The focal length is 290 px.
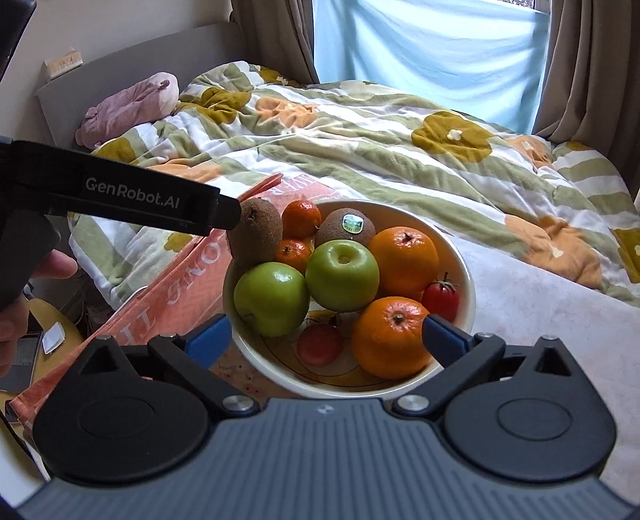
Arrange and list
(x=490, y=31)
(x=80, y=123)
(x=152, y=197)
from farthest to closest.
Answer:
1. (x=490, y=31)
2. (x=80, y=123)
3. (x=152, y=197)

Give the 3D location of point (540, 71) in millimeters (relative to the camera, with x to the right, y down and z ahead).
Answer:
(990, -795, 905)

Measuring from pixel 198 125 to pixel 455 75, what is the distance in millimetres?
1146

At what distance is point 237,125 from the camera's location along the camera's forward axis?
0.929 metres

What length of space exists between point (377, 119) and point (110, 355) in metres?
1.008

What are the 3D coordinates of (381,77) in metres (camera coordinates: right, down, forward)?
(0.298, -0.857, 1.325)

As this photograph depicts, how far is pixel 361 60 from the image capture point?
51.65 inches

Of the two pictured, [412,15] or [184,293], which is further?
[412,15]

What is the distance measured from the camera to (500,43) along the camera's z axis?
3.047 ft

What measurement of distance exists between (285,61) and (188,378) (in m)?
1.616

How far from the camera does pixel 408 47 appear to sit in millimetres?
1159

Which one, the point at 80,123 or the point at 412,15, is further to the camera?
the point at 412,15

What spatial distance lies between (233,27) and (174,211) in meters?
1.647

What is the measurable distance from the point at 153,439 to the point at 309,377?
164 mm

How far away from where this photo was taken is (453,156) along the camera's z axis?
757 mm

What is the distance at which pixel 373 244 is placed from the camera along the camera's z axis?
23.8 centimetres

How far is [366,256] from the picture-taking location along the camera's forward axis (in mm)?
206

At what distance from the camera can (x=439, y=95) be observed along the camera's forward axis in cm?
123.7

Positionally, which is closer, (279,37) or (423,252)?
(423,252)

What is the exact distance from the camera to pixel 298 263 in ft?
0.811

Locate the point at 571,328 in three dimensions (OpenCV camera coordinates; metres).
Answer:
(0.249, 0.082, 0.214)

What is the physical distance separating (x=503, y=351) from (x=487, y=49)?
1.471 m

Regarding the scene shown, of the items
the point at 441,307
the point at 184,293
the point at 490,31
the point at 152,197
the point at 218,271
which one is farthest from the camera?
the point at 490,31
